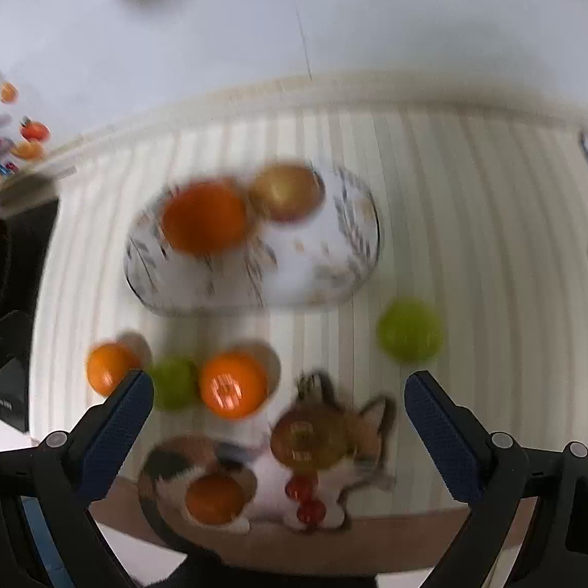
farther item, the brownish fruit at pixel <310, 439> vs the white patterned plate at pixel <320, 274>: The white patterned plate
the reddish-yellow apple at pixel <287, 192> span across: 0.068 m
the cat-shaped dish at pixel <330, 493> distance to camera: 0.250 m
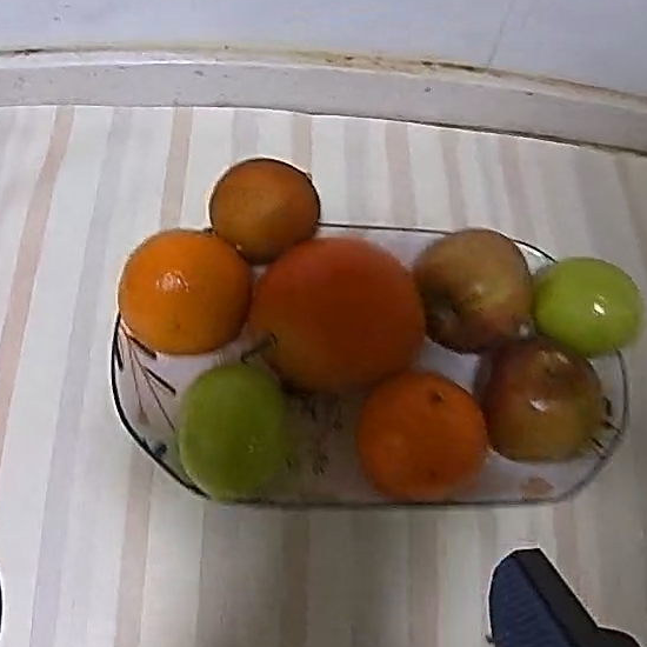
the large orange at pixel <338, 312> span across: 0.079 m
the smaller orange at pixel <185, 288> distance to camera: 0.330 m
